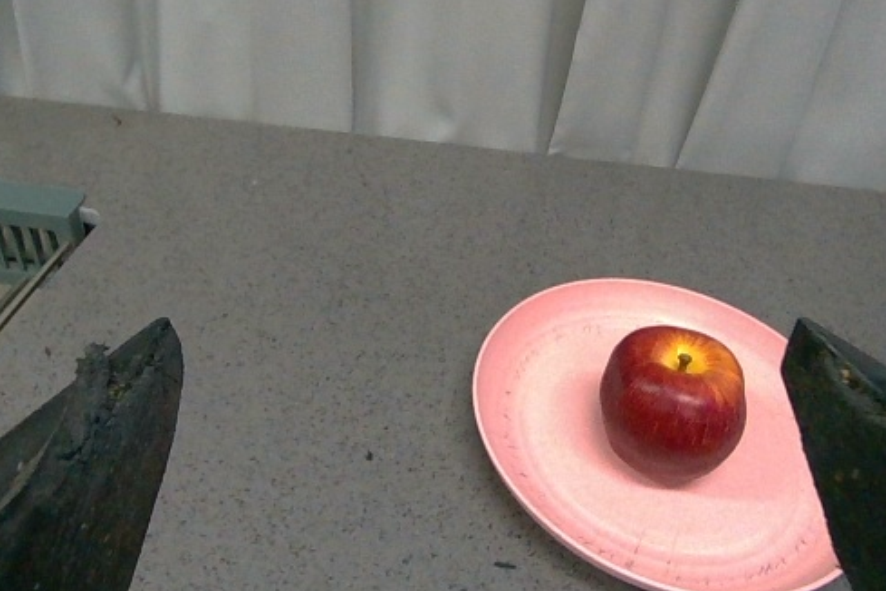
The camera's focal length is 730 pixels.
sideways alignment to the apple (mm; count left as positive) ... -125
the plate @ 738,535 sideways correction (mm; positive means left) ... -165
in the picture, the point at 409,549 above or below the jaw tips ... below
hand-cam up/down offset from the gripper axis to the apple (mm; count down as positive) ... +200
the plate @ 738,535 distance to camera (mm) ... 380
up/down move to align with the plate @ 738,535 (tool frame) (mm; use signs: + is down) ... +272
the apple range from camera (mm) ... 367
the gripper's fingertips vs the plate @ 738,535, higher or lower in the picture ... higher
